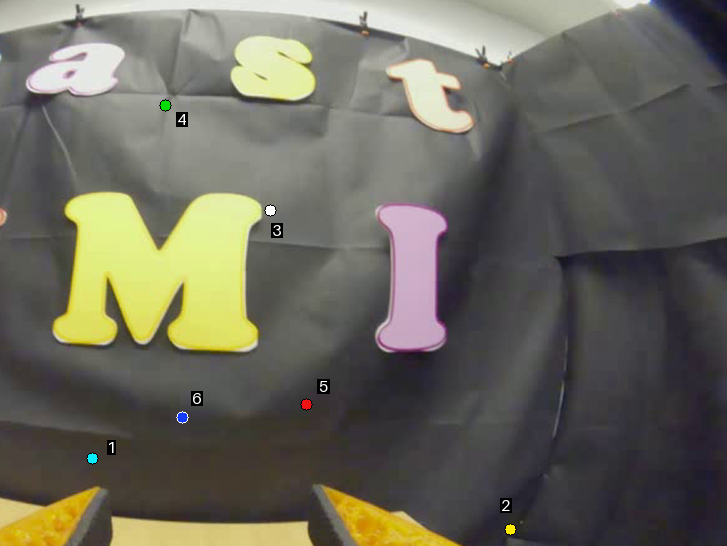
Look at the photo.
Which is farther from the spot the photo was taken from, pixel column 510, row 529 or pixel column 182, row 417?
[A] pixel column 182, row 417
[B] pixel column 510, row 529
B
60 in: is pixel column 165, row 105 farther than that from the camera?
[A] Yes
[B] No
B
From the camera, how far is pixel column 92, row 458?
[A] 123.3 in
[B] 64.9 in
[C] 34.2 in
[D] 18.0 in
D
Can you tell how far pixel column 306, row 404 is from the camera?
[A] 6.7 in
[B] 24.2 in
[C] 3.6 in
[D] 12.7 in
B
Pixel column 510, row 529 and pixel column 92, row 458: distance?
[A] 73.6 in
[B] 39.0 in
B
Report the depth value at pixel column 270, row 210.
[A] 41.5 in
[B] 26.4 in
B
